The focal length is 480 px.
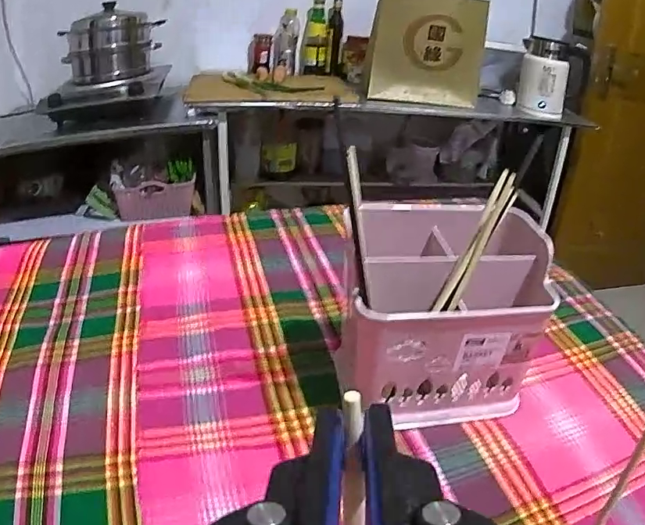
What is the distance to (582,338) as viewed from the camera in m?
0.438

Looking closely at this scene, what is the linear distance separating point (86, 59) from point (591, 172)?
1588 millimetres

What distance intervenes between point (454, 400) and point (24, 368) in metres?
0.377

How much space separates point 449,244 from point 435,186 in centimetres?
128.5

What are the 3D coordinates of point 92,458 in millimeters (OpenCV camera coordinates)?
(-171, 140, 304)

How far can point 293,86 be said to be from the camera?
1.220 m

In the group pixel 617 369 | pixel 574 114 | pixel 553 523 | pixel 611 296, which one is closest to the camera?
pixel 553 523

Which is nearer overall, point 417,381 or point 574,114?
point 417,381

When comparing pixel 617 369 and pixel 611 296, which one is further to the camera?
pixel 611 296

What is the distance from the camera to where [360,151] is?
1.564 meters

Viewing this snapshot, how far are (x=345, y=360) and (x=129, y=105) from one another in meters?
0.969

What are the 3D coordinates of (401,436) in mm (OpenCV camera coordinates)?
(58, 130, 340)

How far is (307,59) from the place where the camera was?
4.783 ft

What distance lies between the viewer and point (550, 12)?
1.498 m

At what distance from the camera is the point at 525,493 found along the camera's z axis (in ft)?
0.957

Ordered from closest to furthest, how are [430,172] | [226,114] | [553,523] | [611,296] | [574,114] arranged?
1. [553,523]
2. [226,114]
3. [574,114]
4. [430,172]
5. [611,296]

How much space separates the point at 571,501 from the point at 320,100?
1030mm

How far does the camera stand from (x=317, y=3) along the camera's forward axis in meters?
1.374

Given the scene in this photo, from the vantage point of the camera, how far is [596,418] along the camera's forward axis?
0.349 m

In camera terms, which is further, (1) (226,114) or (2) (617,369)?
(1) (226,114)

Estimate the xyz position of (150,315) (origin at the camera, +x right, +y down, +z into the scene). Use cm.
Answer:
(-16.9, 5.0, 44.9)

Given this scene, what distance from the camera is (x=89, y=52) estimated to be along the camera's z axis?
3.516ft

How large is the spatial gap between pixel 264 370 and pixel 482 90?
1.314m
